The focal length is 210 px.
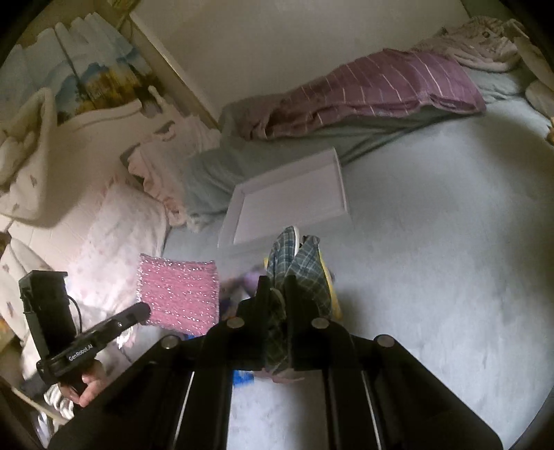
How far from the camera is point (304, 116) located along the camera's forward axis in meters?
0.454

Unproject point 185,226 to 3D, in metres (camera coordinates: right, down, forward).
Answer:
(-0.333, -0.006, 0.744)

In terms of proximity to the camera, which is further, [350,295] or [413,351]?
[350,295]

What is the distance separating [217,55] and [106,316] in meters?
1.380

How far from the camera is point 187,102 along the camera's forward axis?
1156 mm

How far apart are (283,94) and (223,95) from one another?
0.431 meters

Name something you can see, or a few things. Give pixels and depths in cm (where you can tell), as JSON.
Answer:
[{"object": "pink cloth", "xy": [179, 294]}, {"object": "shallow white box", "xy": [291, 200], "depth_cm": 44.8}]

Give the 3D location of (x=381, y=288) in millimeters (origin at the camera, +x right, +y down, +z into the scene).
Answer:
(129, 73, 228)

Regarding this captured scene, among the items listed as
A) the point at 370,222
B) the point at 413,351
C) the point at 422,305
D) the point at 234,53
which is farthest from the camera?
the point at 234,53

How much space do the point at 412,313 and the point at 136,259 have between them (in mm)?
762

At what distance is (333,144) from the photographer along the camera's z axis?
42.6 centimetres

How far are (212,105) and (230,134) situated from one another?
0.571m

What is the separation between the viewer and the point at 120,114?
79.6cm

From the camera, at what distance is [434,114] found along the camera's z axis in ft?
1.135

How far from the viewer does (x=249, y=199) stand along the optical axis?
21.10 inches

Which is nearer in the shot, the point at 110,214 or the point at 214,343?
the point at 214,343

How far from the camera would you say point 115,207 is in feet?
2.182

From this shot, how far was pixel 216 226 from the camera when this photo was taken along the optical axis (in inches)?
23.54
